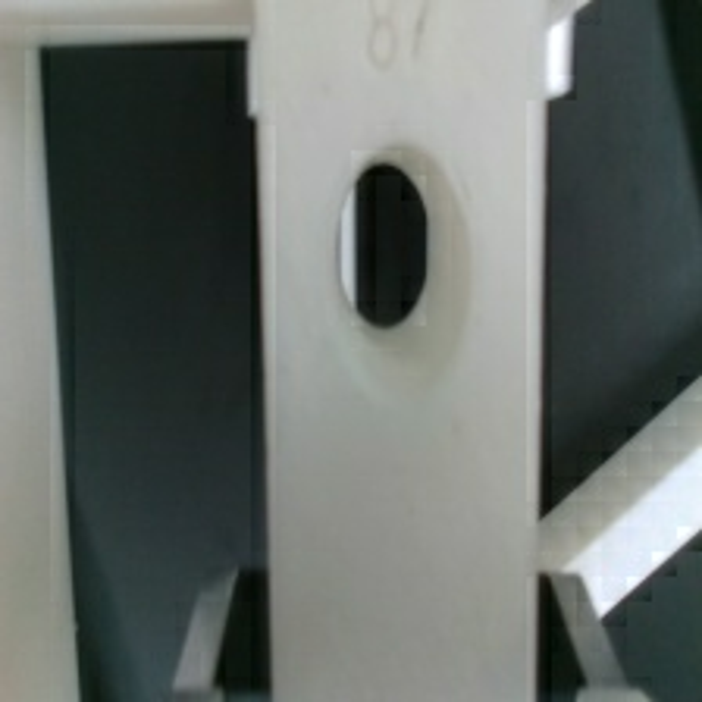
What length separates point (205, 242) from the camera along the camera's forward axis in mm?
228

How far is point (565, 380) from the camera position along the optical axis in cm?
23.7

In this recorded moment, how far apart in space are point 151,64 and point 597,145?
201 mm

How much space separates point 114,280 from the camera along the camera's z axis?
0.229 metres

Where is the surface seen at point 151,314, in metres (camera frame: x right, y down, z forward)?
(-0.095, -0.008, 0.231)

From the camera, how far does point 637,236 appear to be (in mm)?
231

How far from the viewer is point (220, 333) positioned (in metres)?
0.233

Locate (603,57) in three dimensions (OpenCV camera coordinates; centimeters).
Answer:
(11.1, -7.3, 22.4)

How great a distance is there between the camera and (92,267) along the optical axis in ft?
0.747

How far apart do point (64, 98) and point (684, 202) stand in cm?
28.3

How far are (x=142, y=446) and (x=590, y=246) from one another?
21.8cm

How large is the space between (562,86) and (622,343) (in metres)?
0.075

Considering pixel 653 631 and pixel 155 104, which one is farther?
pixel 653 631

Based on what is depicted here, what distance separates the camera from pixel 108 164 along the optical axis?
0.223 meters

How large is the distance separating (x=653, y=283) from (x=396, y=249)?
121 mm

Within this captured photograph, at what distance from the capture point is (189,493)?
240 millimetres

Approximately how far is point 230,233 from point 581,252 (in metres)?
0.163

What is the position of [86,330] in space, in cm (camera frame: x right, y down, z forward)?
(-12.5, -0.4, 23.1)

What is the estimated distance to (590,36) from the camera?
0.223 metres
